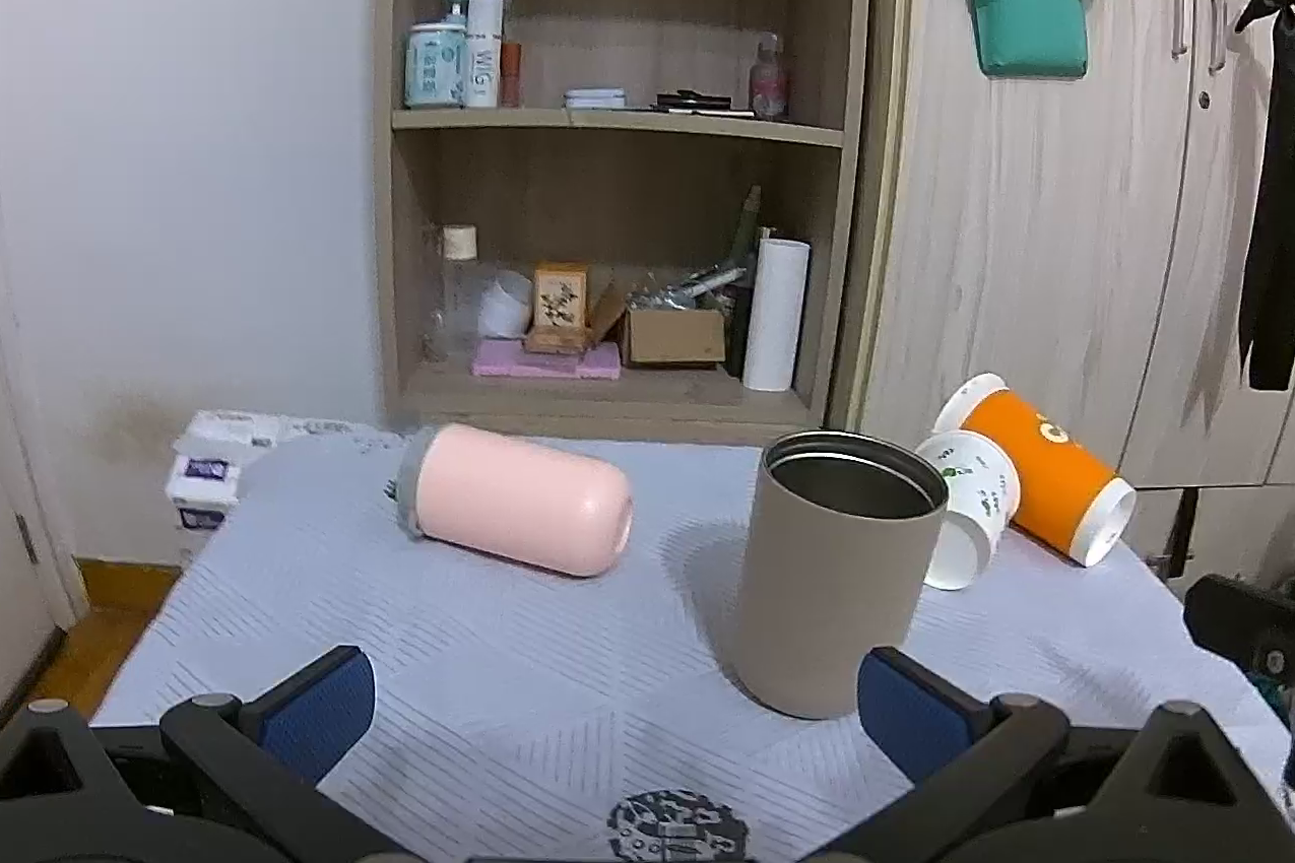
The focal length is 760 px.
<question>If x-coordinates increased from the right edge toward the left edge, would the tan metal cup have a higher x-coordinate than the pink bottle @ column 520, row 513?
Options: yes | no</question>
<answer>no</answer>
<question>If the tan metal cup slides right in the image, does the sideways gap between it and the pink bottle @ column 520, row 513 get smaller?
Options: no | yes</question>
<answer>no</answer>
